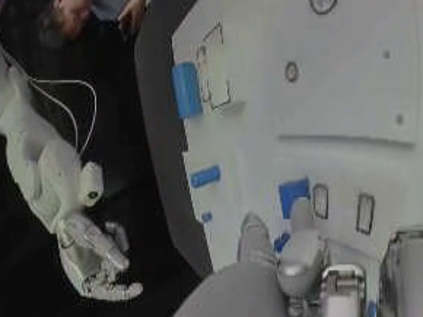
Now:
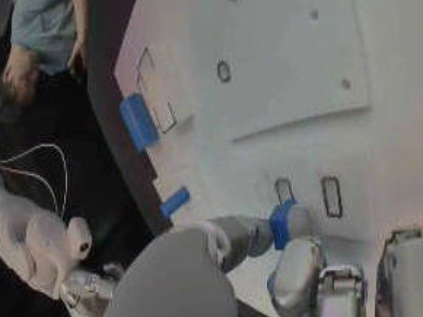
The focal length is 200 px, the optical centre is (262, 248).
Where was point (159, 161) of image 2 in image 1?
[196, 135]
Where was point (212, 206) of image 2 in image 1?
[241, 192]
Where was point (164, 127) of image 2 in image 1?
[215, 103]
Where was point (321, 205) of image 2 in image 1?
[353, 219]
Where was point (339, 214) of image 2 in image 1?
[367, 231]
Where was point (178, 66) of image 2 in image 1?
[244, 52]
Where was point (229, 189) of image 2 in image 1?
[264, 181]
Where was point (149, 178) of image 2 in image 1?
[180, 149]
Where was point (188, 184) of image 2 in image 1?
[222, 165]
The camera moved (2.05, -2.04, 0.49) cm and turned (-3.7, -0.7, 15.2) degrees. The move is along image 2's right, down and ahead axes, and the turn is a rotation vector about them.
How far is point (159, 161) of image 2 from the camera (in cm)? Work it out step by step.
Match in image 1: (196, 135)
Lens distortion: too large to triangulate
Estimated depth ≈ 28.0 cm
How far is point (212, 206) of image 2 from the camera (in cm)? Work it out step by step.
Match in image 1: (241, 192)
Lens distortion: too large to triangulate
Estimated depth ≈ 23.6 cm
